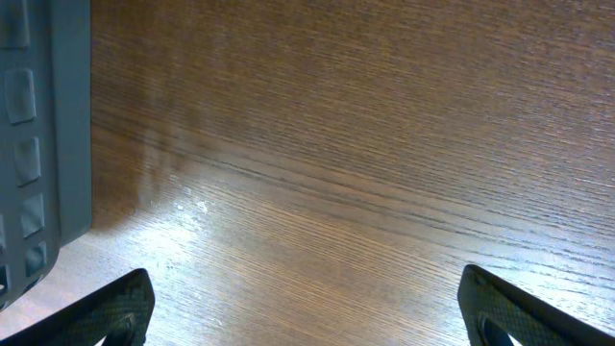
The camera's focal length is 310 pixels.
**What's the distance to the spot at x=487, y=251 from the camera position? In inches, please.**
6.8

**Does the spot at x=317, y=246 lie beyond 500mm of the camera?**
nope

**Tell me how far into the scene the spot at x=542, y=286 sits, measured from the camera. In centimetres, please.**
17.0

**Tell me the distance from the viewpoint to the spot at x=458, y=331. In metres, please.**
0.194

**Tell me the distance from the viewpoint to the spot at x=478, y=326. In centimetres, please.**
8.6

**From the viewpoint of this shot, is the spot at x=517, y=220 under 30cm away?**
yep

